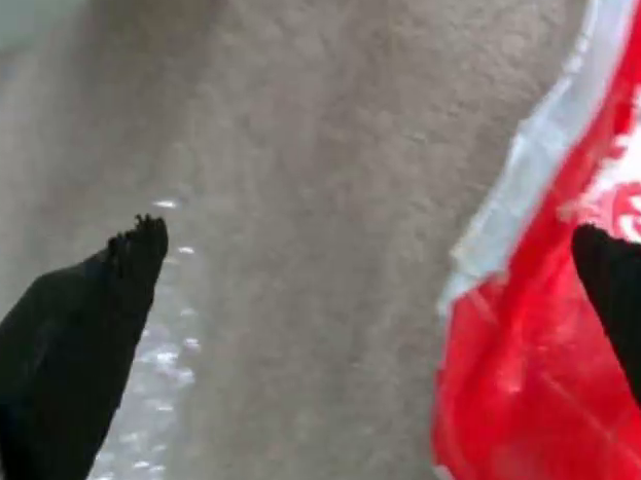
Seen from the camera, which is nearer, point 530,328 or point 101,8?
point 530,328

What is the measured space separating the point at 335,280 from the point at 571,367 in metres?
0.101

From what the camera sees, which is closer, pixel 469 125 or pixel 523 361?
pixel 523 361

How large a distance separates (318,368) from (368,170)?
6.9 centimetres

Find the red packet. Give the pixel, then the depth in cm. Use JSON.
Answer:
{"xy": [629, 103], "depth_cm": 15.3}

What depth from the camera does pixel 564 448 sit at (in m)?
0.137

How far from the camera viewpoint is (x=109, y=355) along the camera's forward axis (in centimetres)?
9.6

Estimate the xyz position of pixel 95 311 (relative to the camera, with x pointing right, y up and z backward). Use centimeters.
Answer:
(-4.1, -1.0, -9.2)

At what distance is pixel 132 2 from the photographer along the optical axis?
30.8cm

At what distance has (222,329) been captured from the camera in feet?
0.748

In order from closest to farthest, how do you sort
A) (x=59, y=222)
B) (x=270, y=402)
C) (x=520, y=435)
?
(x=520, y=435)
(x=270, y=402)
(x=59, y=222)

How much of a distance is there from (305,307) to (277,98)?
84mm

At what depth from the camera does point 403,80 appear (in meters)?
0.230

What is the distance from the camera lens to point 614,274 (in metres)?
0.109

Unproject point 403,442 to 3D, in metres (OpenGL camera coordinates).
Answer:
(0.032, -0.058, -0.189)

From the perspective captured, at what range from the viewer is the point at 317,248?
0.730 ft

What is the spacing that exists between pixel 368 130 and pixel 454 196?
47 mm

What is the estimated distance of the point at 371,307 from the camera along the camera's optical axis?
0.681 feet
